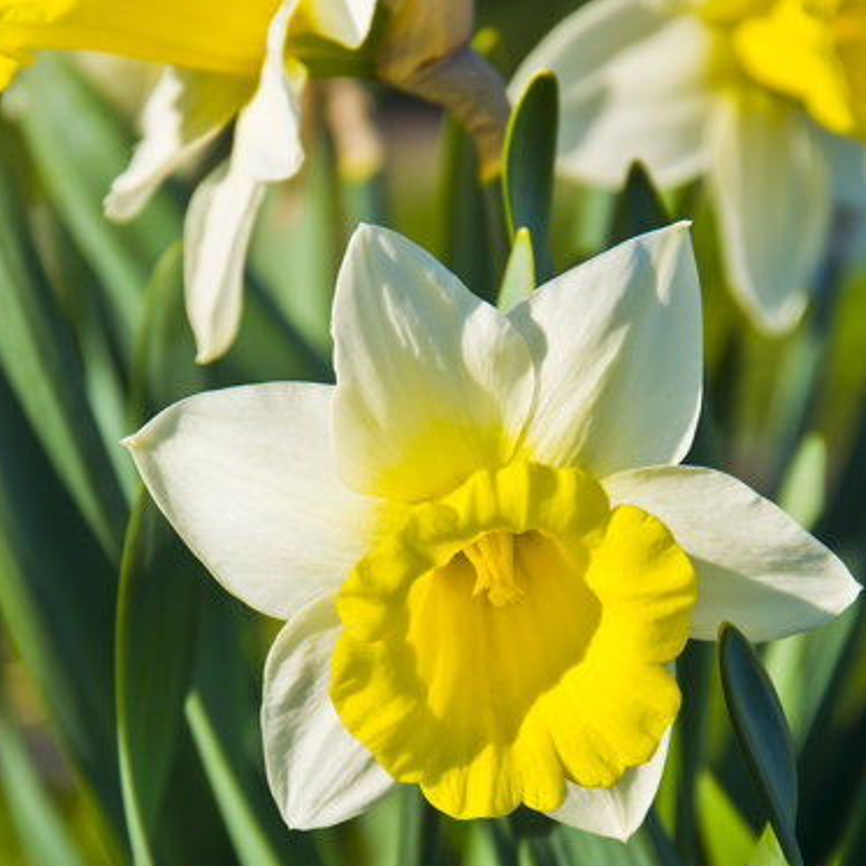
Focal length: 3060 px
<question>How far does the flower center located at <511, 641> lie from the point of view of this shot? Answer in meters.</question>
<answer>0.357 m</answer>
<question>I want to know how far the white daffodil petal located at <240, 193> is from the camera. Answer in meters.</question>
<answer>0.375 m</answer>
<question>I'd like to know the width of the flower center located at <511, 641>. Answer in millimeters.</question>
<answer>42 mm</answer>
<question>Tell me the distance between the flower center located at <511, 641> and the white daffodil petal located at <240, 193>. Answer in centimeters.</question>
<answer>6.6 cm</answer>
